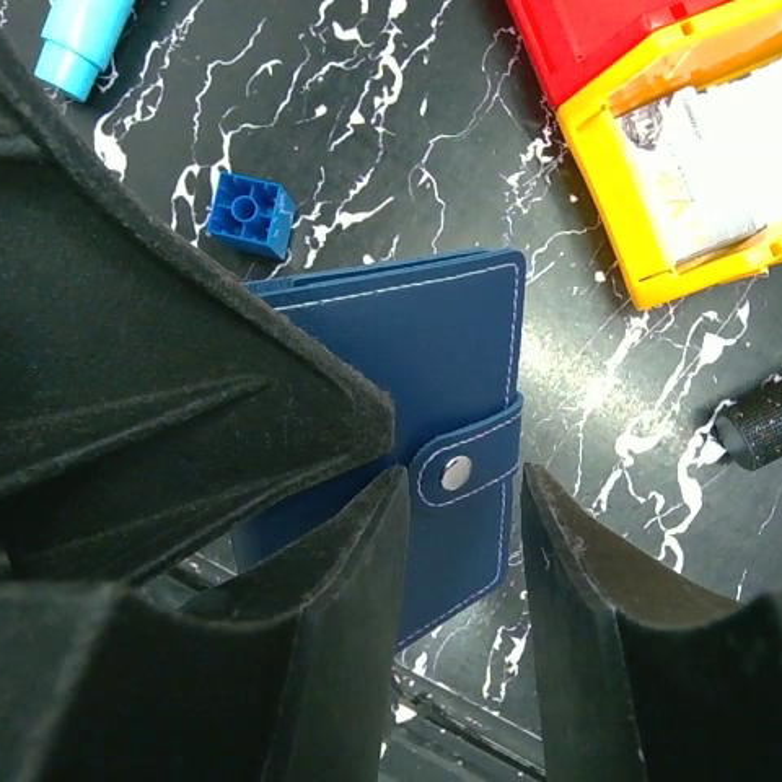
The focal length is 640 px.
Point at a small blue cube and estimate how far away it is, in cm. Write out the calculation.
Location: (253, 210)
Opposite edges: (212, 205), (292, 225)
Size in the image = √((292 - 212)² + (225 - 205)²) = 82 px
Real size ≈ 4.3 cm
Depth = focal length × real size / size in the image = 640 × 4.3 / 82 = 33.6 cm
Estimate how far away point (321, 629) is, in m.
0.064
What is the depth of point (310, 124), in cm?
36.8
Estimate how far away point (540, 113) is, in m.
0.377
